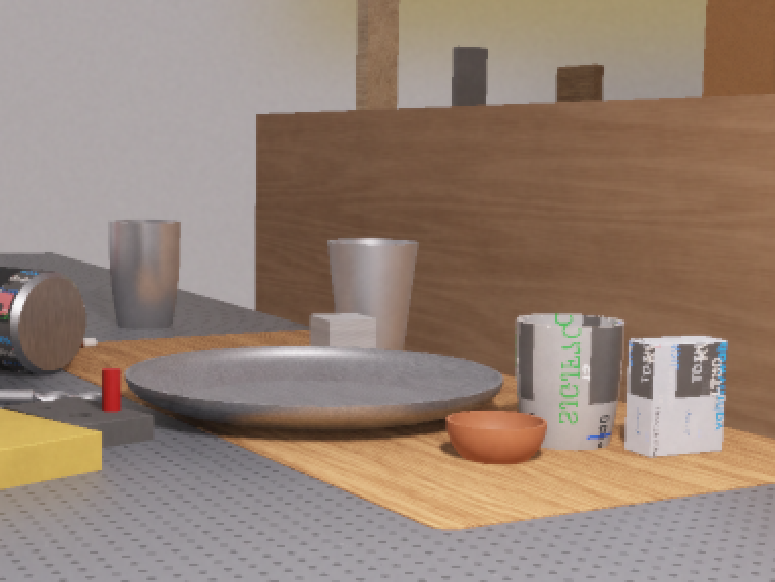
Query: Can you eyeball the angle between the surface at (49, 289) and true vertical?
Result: Approx. 1°.
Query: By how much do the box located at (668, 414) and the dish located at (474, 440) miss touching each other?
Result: Approx. 5.0 centimeters.
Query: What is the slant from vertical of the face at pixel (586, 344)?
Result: Approx. 1°.
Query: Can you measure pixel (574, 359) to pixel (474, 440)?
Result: Approx. 7.7 centimeters.
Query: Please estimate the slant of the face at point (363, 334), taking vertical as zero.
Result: Approx. 0°.
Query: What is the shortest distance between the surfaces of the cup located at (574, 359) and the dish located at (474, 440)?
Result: Approx. 0.9 centimeters.
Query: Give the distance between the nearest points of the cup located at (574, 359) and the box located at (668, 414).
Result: Approx. 0.6 centimeters.
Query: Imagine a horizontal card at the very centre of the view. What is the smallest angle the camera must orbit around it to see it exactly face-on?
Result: Approx. 84°.
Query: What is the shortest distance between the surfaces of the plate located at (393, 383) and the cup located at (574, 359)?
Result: Approx. 2.2 centimeters.
